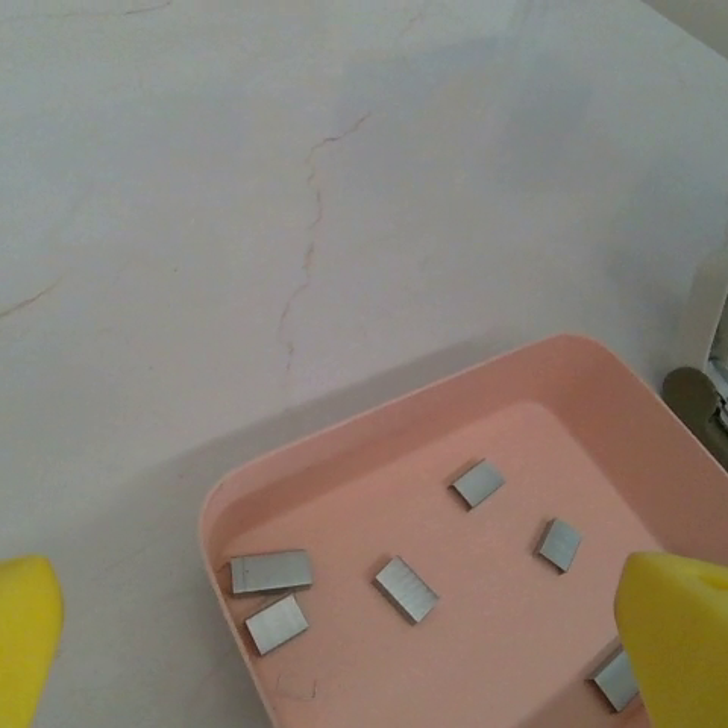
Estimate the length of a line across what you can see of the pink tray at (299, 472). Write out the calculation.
Physical span ≈ 18.3 cm
Edges: (252, 677), (727, 477)
Apparent span = √((727 - 252)² + (677 - 477)²) = 515 px
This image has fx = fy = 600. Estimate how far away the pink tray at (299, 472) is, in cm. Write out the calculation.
Depth = focal length · physical span / apparent span = 600 · 18.3 / 515 = 21.3 cm
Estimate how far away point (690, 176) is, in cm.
41.9
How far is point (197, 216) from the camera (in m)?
0.302
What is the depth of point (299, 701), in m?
0.185
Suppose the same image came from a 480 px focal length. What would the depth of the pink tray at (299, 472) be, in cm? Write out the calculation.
Depth = focal length · physical span / apparent span = 480 · 18.3 / 515 = 17.1 cm
